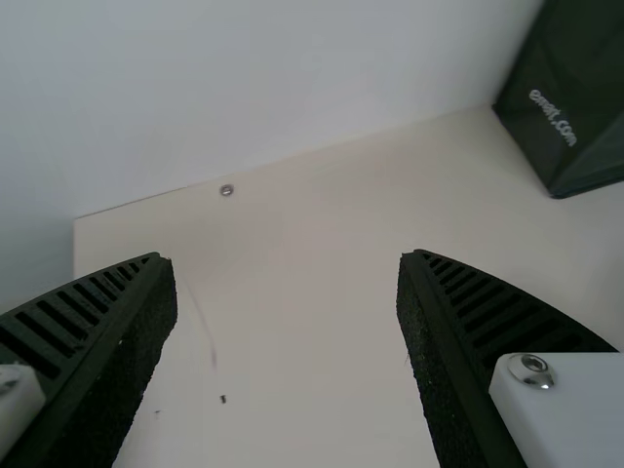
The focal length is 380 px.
(1) the depth at the spot at pixel column 163, row 320? In centimetres, please.
Solution: 11.1
(2) Camera distance of the spot at pixel column 397, row 19? In centimetres, please.
Solution: 30.7
(3) Less than 30 cm from the camera: is that where the spot at pixel column 394, row 91 is? True or false?
Solution: False
(4) Could you estimate how far the spot at pixel column 141, row 226 is from the camera? In centimetres, please.
Solution: 39.7
(5) At what distance from the camera does the spot at pixel column 548, row 50 appear? In centimetres, please.
Solution: 33.0
(6) How far does the spot at pixel column 278, row 269 lie from the point of view of this shot? In centimetres, please.
Solution: 36.8
(7) What's the depth of the spot at pixel column 450, row 26 in this frame? In centimetres, please.
Solution: 32.7
(8) what is distance between the spot at pixel column 141, row 226 and the spot at pixel column 548, row 50
In centimetres, please.
Solution: 42.1
